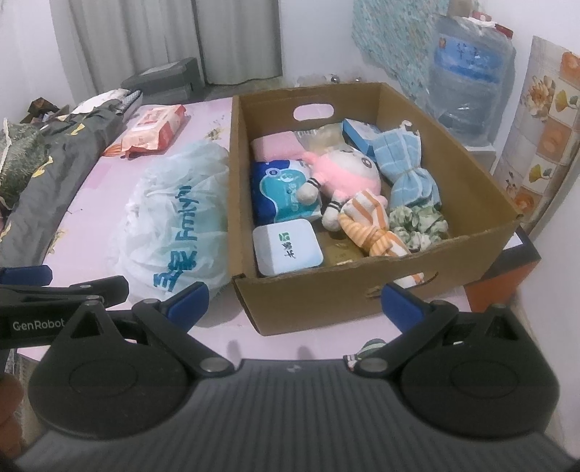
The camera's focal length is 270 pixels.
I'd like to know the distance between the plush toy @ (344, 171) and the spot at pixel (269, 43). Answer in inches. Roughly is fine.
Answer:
A string stretched from the plush toy @ (344, 171) to the spot at pixel (269, 43) would measure 89 in.
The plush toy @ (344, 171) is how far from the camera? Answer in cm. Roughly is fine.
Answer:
From the lens, the plush toy @ (344, 171) is about 33 cm away.
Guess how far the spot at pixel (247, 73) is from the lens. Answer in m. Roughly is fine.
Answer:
From the lens, the spot at pixel (247, 73) is about 2.18 m away.
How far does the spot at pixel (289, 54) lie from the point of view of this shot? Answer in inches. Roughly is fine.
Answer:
The distance from the camera to the spot at pixel (289, 54) is 74 in.
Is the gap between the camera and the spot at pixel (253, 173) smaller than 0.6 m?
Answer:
Yep
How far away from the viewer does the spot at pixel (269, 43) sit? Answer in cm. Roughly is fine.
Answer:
The distance from the camera to the spot at pixel (269, 43) is 198 cm.
